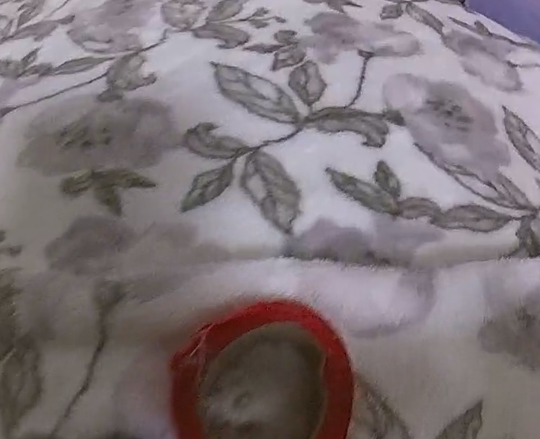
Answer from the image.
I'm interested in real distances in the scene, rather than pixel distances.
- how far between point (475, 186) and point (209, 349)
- 14.2 centimetres
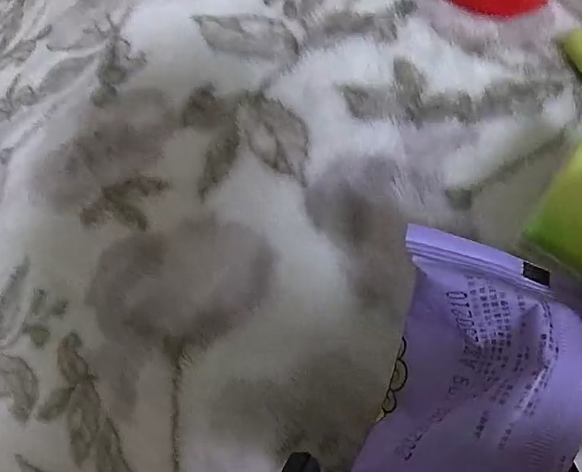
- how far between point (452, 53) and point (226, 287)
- 12.0 centimetres
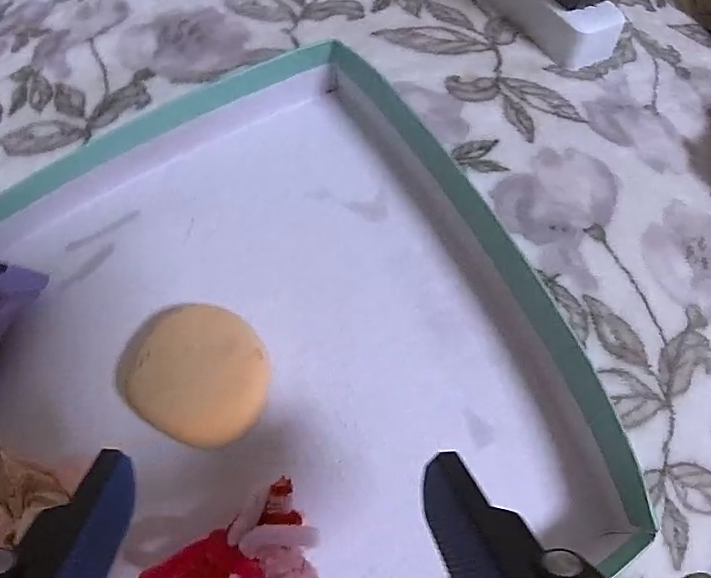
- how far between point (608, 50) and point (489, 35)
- 7.1 centimetres
